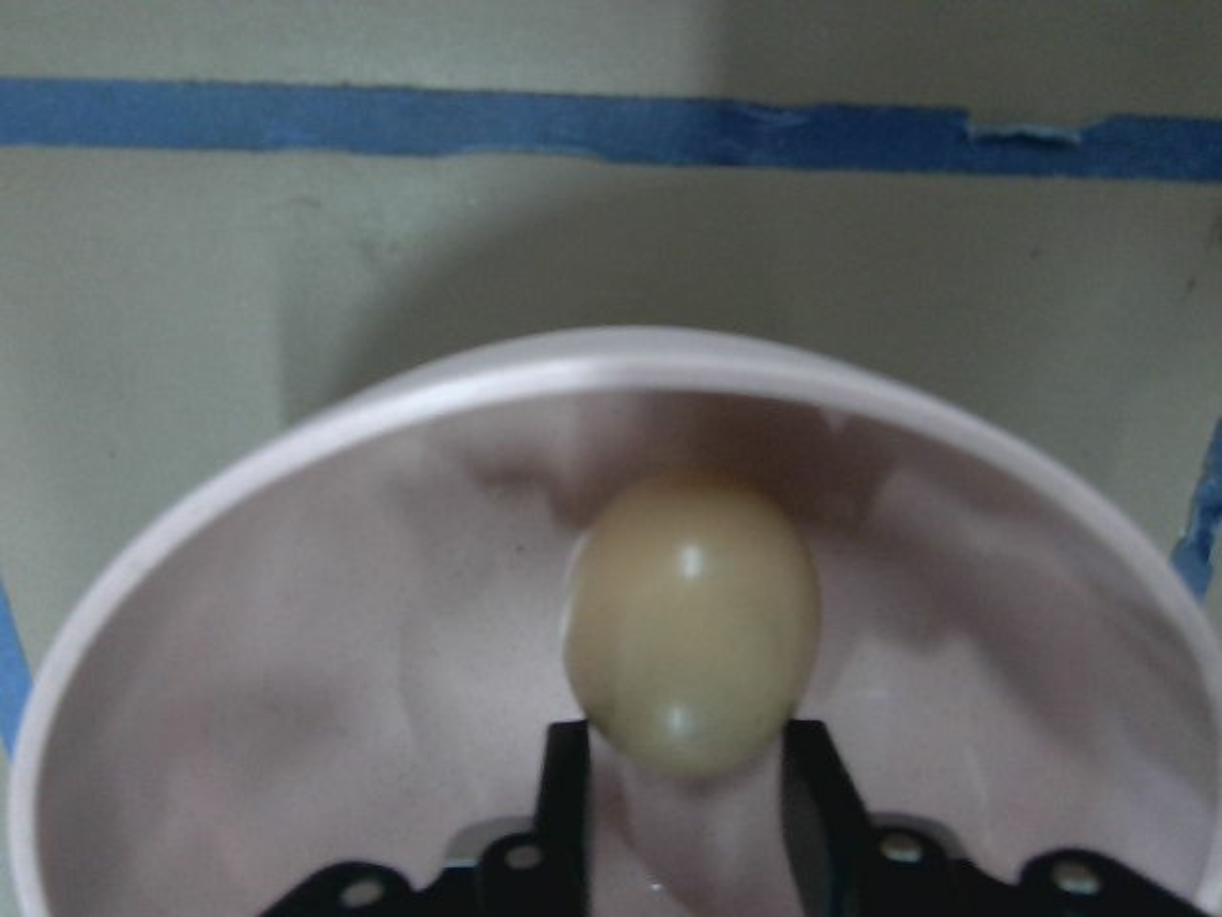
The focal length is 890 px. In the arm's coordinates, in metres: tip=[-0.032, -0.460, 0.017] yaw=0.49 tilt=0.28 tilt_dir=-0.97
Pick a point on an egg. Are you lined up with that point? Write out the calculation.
Egg: pixel (694, 616)
Going straight down, the gripper lands at: (671, 688)
Offset right in the picture ≈ 0.000 m
Offset up in the picture ≈ 0.041 m
Picture right, in the arm's axes = (cos(yaw), sin(yaw)) = (cos(0.49), sin(0.49)) = (0.882, 0.471)
Picture up, in the arm's axes = (-sin(yaw), cos(yaw)) = (-0.471, 0.882)
Move = offset right × picture right + offset up × picture up = 0.000 × (0.882, 0.471) + 0.041 × (-0.471, 0.882) = (-0.019, 0.036) m
Goal = tip + move = (-0.032, -0.460) + (-0.019, 0.036) = (-0.051, -0.424) m
Length of the move = √((-0.019)² + 0.036²) = 0.041 m
Lined up (within 0.02 m)? 0.041 ≥ 0.02, so no
